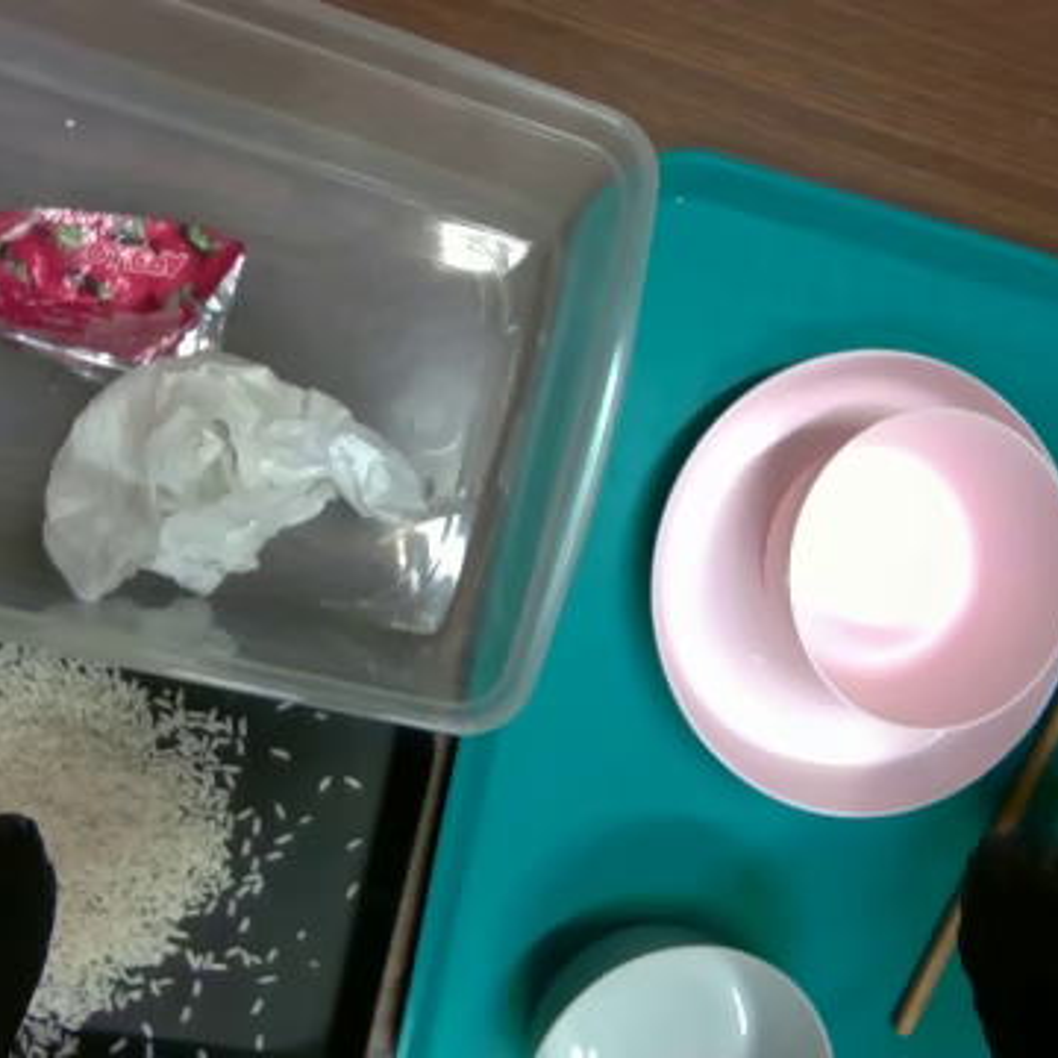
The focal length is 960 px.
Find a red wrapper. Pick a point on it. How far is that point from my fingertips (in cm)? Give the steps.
Where the fingertips would meet: at (501, 869), depth ≈ 9.5 cm
Red wrapper: at (101, 289), depth ≈ 32.1 cm
Forward = object depth - fingertip depth = 32.1 - 9.5 = 22.6 cm
Right of the fingertips ≈ -13.7 cm
Down from the fingertips ≈ -11.5 cm
Straight-line distance = √(forward² + right² + down²) = √(22.6² + (-13.7)² + (-11.5)²) = 28.8 cm
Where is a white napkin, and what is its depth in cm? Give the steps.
Position in the image: (210, 454)
Edges: (45, 527), (349, 417)
Size in pixels = √((349 - 45)² + (527 - 417)²) = 323 px
Actual size ≈ 10.4 cm
Distance = focal length × actual size / size in pixels = 960 × 10.4 / 323 = 30.9 cm
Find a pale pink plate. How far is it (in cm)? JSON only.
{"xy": [806, 747], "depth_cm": 38.8}
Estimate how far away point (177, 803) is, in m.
0.35
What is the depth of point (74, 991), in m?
0.35
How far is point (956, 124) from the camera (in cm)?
40.5
